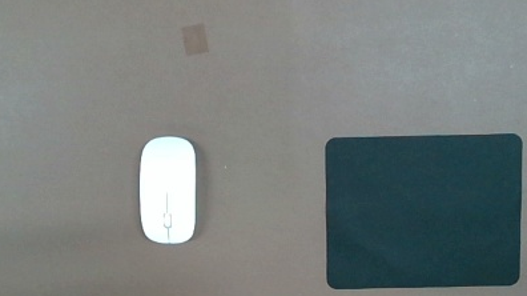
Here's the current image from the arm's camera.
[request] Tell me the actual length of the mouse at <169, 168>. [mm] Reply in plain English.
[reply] Maybe 112 mm.
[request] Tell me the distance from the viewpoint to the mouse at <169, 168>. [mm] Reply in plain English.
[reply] I'd estimate 538 mm.
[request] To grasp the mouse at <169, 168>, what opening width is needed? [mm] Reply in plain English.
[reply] roughly 58 mm
